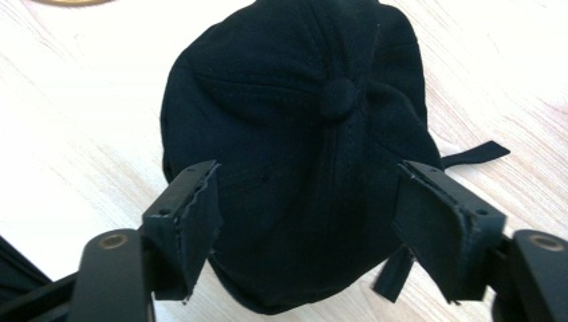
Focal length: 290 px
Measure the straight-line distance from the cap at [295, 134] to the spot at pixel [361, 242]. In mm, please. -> Around 55 millimeters.
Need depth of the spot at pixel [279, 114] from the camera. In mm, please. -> Around 130 millimeters.
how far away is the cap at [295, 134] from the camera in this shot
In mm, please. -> Around 133 millimeters.
